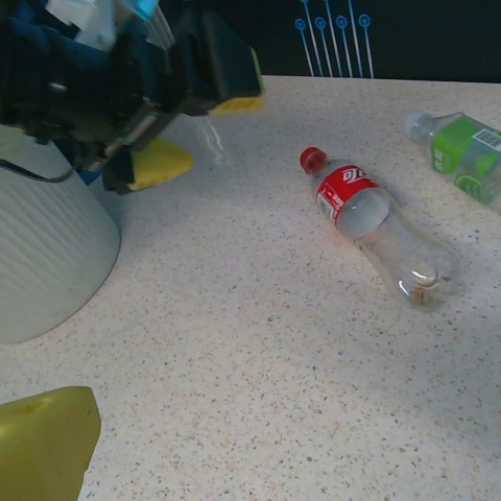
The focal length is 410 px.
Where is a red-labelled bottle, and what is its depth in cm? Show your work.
Location: (414, 266)
Edge pixels: (354, 244), (395, 202)
Apparent size = sqrt((395 - 354)^2 + (244 - 202)^2) = 59 px
Physical size ≈ 5.6 cm
Depth = focal length * physical size / apparent size = 410 * 5.6 / 59 = 38.9 cm
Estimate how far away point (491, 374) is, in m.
0.313
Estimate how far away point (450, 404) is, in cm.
30.9
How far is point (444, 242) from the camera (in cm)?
40.3
